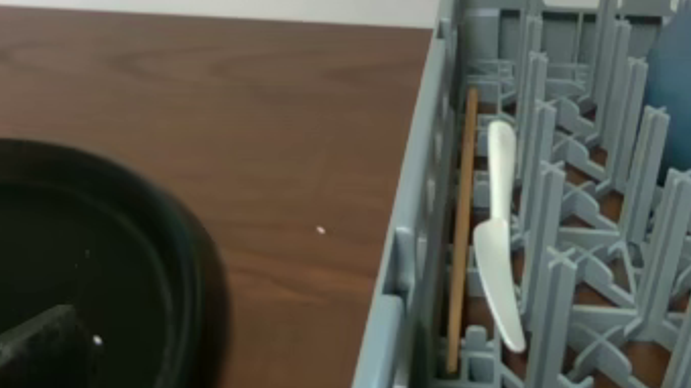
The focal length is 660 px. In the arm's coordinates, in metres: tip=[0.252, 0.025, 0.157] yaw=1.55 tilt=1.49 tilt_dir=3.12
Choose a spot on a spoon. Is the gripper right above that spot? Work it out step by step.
Spoon: at (498, 263)
Going straight down, the gripper lands: below the picture
Gap right in the picture ≈ 0.031 m
Gap up in the picture ≈ 0.176 m
Picture right, in the arm's axes = (cos(yaw), sin(yaw)) = (cos(1.55), sin(1.55)) = (0.021, 1.000)
Picture up, in the arm's axes = (-sin(yaw), cos(yaw)) = (-1.000, 0.021)
Move = gap right · picture right + gap up · picture up = 0.031 · (0.021, 1.000) + 0.176 · (-1.000, 0.021) = (-0.175, 0.035) m
New position = tip + move = (0.252, 0.025) + (-0.175, 0.035) = (0.077, 0.060) m
Distance to move = √((-0.175)² + 0.035²) = 0.178 m
Lined up (within 0.02 m)? 0.178 ≥ 0.02, so no
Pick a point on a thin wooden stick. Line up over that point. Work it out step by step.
Thin wooden stick: at (462, 234)
Going straight down, the gripper lands: below the picture
Gap right in the picture ≈ 0.015 m
Gap up in the picture ≈ 0.199 m
Picture right, in the arm's axes = (cos(yaw), sin(yaw)) = (cos(1.55), sin(1.55)) = (0.021, 1.000)
Picture up, in the arm's axes = (-sin(yaw), cos(yaw)) = (-1.000, 0.021)
Move = gap right · picture right + gap up · picture up = 0.015 · (0.021, 1.000) + 0.199 · (-1.000, 0.021) = (-0.199, 0.019) m
New position = tip + move = (0.252, 0.025) + (-0.199, 0.019) = (0.053, 0.044) m
Distance to move = √((-0.199)² + 0.019²) = 0.200 m
Lined up before the move (within 0.02 m)? 0.200 ≥ 0.02, so no
